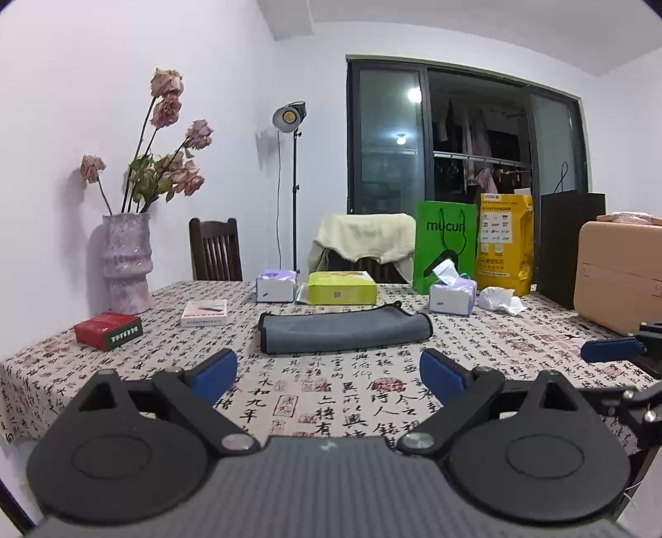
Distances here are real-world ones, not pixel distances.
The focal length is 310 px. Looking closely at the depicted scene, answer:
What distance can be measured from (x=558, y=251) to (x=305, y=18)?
232.0cm

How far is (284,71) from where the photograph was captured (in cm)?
206.5

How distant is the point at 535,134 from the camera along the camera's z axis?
207.5 cm

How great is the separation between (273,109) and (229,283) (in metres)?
1.73

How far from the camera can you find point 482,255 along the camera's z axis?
2.824 ft

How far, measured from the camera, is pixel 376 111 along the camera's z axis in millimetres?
2208

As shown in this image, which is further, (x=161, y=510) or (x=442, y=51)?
(x=442, y=51)

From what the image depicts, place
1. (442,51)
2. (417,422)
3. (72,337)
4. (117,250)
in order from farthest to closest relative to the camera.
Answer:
1. (442,51)
2. (117,250)
3. (72,337)
4. (417,422)

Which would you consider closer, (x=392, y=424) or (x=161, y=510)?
(x=161, y=510)

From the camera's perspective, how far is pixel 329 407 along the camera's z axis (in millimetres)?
324

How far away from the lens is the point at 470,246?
83.2cm

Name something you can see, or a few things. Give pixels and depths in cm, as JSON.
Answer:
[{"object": "grey towel", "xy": [345, 332], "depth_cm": 48.7}, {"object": "crumpled tissue", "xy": [501, 300], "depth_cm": 66.3}, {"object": "lime box", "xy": [343, 287], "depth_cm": 75.1}, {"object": "green bag", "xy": [445, 246], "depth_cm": 84.2}, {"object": "white box", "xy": [205, 313], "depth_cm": 59.9}, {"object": "yellow bag", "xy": [505, 244], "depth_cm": 80.8}]

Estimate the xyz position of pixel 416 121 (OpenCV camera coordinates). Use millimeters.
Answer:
(705, -1240, 2193)

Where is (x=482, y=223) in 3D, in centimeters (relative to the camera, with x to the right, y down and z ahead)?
(46.2, -15.9, 84.1)

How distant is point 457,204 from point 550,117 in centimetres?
242.1

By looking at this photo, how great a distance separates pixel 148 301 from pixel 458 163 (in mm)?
3343

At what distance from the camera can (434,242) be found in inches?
33.45

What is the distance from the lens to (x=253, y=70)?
1.65 metres
